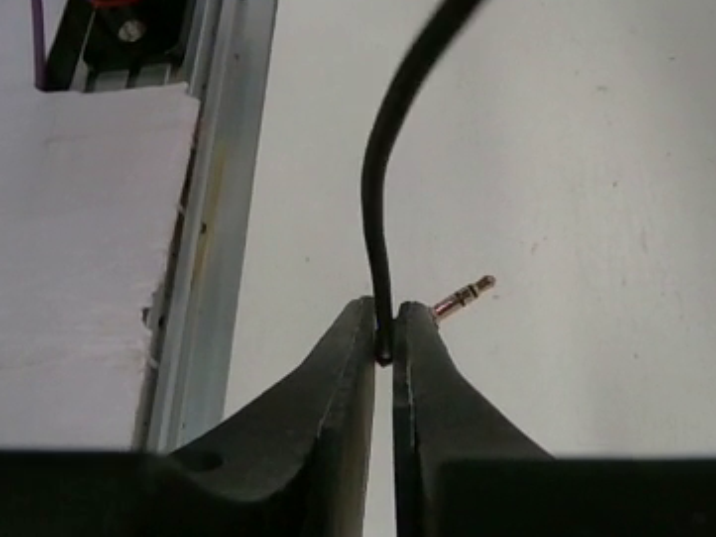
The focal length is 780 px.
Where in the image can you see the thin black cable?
[441,46]

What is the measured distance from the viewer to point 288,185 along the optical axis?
44.7 centimetres

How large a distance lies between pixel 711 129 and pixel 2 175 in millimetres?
424

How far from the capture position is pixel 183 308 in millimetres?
433

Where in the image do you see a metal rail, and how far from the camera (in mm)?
(233, 106), 501 mm

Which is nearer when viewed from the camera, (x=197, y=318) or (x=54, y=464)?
(x=54, y=464)

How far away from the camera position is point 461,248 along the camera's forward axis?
400 mm

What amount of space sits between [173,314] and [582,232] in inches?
8.74

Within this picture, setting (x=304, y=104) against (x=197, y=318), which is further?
(x=304, y=104)

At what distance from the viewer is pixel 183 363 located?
415mm

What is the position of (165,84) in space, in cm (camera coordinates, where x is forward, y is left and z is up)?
(51.4, 12.5, 12.1)

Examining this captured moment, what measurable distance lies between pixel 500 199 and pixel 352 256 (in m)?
0.085

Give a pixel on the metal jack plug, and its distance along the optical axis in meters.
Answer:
[465,294], 0.383 meters

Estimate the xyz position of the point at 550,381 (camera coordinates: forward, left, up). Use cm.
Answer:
(35.4, -8.9, -5.2)

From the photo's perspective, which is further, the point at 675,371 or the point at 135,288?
the point at 135,288

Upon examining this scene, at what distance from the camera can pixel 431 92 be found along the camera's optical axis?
0.458 metres

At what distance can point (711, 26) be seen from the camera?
0.435 meters

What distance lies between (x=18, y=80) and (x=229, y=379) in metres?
0.294

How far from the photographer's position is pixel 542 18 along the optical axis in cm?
46.7

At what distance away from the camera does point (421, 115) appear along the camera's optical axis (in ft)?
1.478
